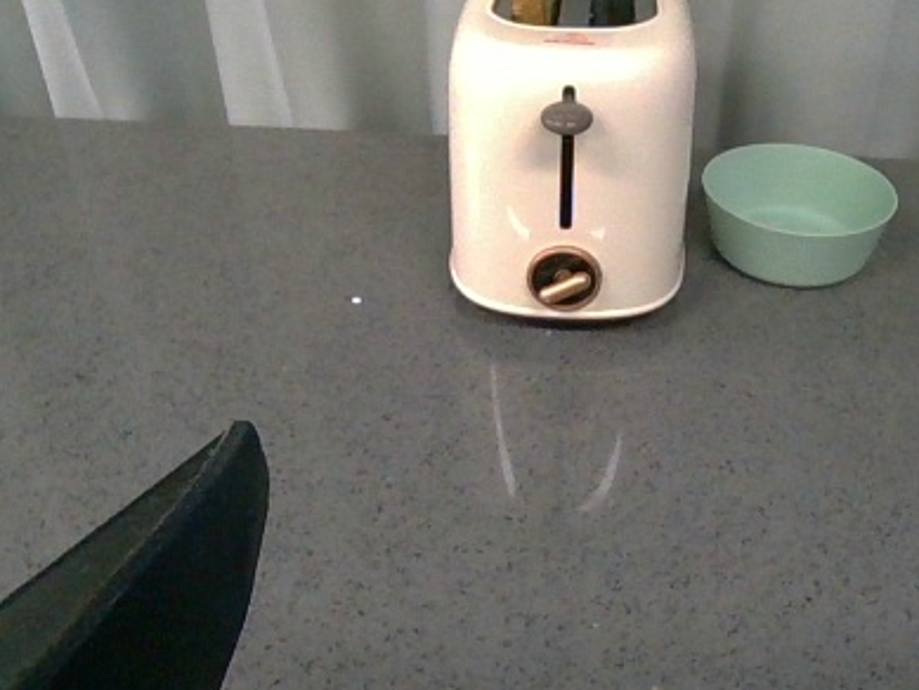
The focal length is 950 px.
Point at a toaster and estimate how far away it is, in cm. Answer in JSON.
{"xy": [568, 131], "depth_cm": 44.5}
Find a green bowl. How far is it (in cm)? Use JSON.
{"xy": [816, 239], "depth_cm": 54.4}
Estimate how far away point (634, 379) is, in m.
0.499
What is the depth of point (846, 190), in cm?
62.7
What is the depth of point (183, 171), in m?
0.714
